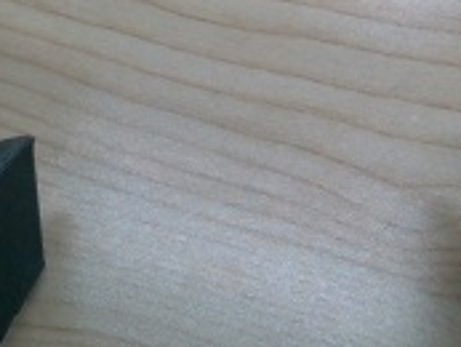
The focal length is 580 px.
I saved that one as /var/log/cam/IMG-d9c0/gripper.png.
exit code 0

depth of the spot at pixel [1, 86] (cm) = 12
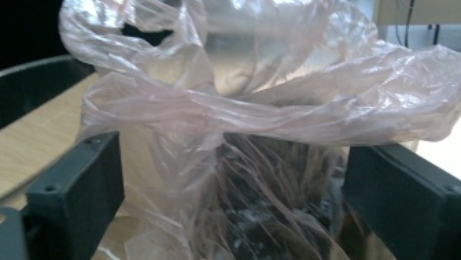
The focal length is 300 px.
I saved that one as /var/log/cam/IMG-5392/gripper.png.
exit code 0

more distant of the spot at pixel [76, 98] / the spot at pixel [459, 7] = spot at pixel [459, 7]
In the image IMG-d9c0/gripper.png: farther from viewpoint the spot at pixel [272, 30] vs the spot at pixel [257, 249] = spot at pixel [272, 30]
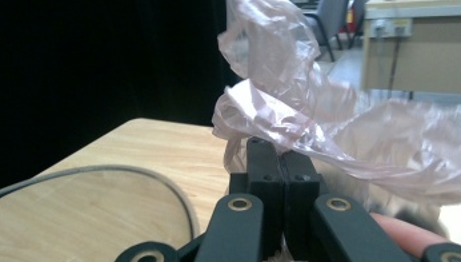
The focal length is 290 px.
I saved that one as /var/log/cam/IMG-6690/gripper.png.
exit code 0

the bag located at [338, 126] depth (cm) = 15
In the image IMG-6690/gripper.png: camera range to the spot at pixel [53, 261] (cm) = 34
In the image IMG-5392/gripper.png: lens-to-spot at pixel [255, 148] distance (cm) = 13
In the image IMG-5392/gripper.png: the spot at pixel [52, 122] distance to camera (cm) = 47
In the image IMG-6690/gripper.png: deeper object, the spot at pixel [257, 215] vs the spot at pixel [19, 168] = spot at pixel [19, 168]
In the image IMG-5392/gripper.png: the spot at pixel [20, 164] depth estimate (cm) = 38
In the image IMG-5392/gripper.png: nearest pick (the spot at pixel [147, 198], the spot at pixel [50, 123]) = spot at pixel [147, 198]
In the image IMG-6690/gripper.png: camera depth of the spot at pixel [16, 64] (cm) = 103
